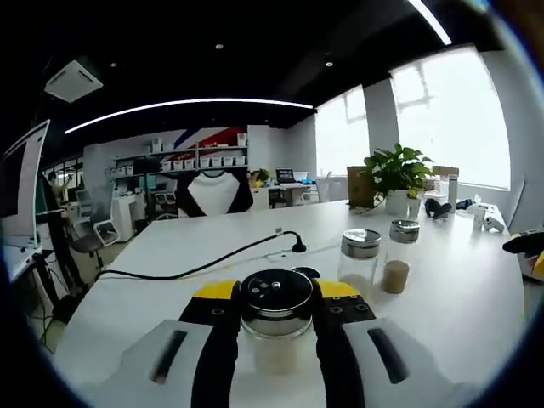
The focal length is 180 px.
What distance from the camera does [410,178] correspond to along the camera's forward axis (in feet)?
2.24

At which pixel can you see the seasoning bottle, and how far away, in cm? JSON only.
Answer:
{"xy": [275, 316], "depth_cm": 7.8}

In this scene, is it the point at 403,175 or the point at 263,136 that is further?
the point at 263,136

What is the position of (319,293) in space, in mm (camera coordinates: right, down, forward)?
(23, 50, 87)

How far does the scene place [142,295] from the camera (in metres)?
0.23

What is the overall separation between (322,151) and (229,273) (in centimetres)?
399.0

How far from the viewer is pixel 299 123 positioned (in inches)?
184.16

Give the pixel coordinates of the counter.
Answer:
(460, 297)

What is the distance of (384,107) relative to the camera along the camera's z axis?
6.973 feet

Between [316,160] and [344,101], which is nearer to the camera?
[344,101]

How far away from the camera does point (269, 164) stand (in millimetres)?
5034

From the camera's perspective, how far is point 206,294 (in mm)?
81

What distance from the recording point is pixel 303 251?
44.9cm

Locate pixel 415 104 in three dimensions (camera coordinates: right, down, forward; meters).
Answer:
(1.921, -1.373, 1.656)

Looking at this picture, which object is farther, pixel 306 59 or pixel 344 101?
pixel 344 101

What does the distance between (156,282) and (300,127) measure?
500.6cm

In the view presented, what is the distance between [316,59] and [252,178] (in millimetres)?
2280

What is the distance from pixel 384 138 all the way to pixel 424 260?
258.9cm

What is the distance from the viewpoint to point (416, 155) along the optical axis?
66.7 cm
